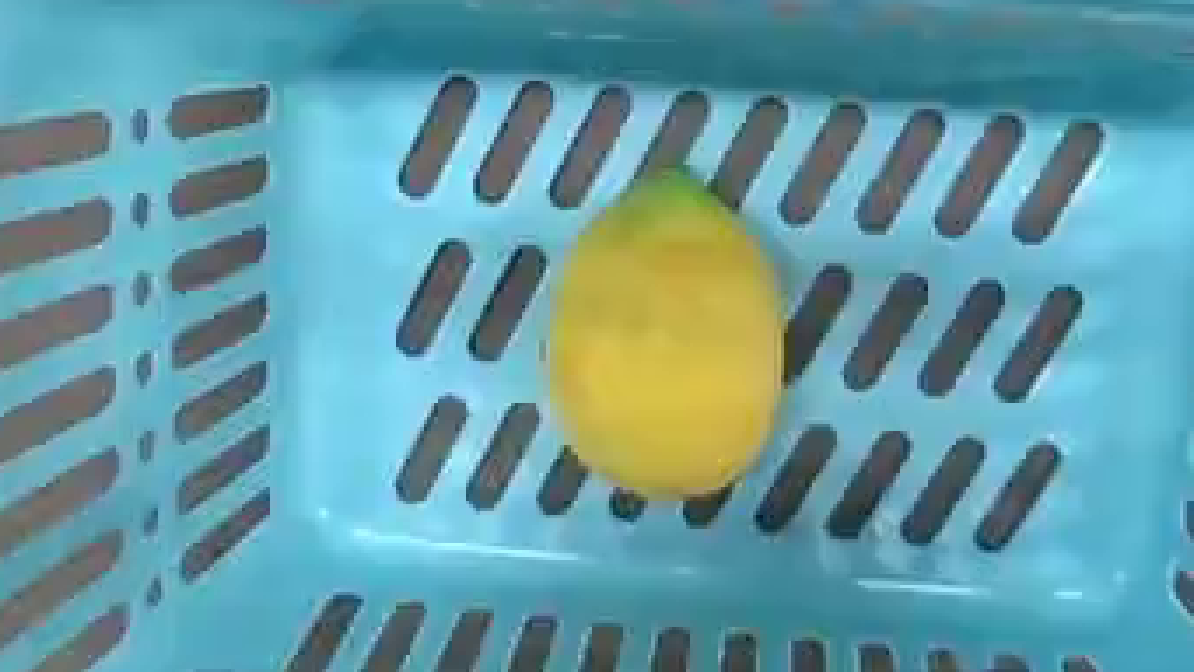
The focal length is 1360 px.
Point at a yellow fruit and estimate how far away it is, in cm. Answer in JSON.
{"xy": [667, 334], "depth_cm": 33.7}
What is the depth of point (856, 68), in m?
0.372
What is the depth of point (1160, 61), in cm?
34.8
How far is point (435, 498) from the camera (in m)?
0.408
